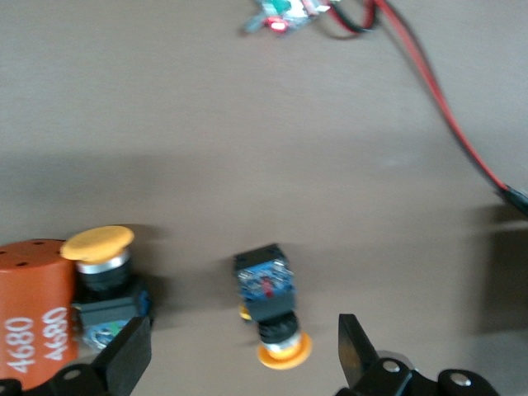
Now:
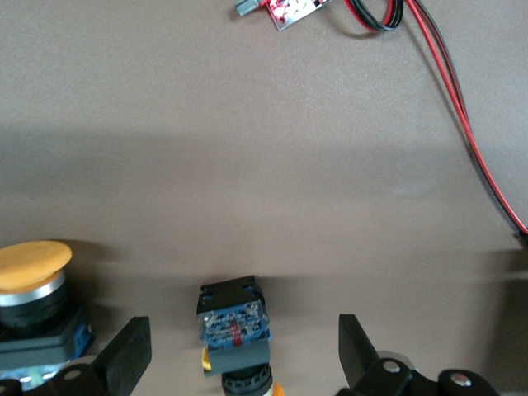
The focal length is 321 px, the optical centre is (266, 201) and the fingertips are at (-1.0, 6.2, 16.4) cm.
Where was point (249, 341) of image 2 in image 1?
[279, 293]
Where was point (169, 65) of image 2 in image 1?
[195, 77]
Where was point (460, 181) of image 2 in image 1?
[442, 149]
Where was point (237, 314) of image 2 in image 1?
[267, 271]
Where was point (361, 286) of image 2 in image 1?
[367, 245]
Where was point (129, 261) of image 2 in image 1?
[176, 238]
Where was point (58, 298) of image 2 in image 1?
[125, 269]
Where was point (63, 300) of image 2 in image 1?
[129, 271]
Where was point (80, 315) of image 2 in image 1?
[141, 284]
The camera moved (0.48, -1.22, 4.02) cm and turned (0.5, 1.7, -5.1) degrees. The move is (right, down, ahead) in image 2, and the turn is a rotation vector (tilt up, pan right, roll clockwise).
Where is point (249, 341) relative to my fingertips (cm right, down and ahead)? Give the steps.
In image 1: (279, 293)
Lens distortion: small
Without the rotation = (279, 293) rotated by (-0.5, -1.7, 5.1) degrees = (261, 296)
Shift in y = 296 - 341 = -45 px
Pixels from centre = 296 - 201 = 95 px
Depth = (focal length · move down - pixels from centre · move ahead) / shift = (321 · (-1.22) - 95 · 4.02) / (-45) = (-391.62 - 381.9) / (-45) = -773.52 / (-45) = 17.2 cm
Right of the camera = (x - centre x) · depth / focal length = (249 - 266) · 17.2 / 321 = -0.9 cm
Down from the camera = (y - centre y) · depth / focal length = (341 - 201) · 17.2 / 321 = 7.5 cm
Offset = (right, down, depth) - fingertips = (-0.9, 7.5, 17.2) - (-1.0, 6.2, 16.4) = (0.1, 1.3, 0.8) cm
Is that point where the fingertips would close? maybe
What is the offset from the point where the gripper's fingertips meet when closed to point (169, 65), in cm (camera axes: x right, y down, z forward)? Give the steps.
In image 1: (195, 77)
Lens distortion: small
Without the rotation = (195, 77) rotated by (-0.5, -1.7, 5.1) degrees = (196, 73)
Shift in x = 196 - 169 = 27 px
Pixels from centre = 196 - 266 = -70 px
Depth = (focal length · move right - pixels from centre · move ahead) / shift = (321 · 0.48 - (-70) · 4.02) / 27 = (154.08 - (-281.4)) / 27 = 435.48 / 27 = 16.1 cm
Right of the camera = (x - centre x) · depth / focal length = (169 - 266) · 16.1 / 321 = -4.9 cm
Down from the camera = (y - centre y) · depth / focal length = (65 - 201) · 16.1 / 321 = -6.8 cm
Offset = (right, down, depth) - fingertips = (-4.9, -6.8, 16.1) - (-1.0, 6.2, 16.4) = (-3.9, -13.0, -0.3) cm
Is that point where the fingertips would close? no
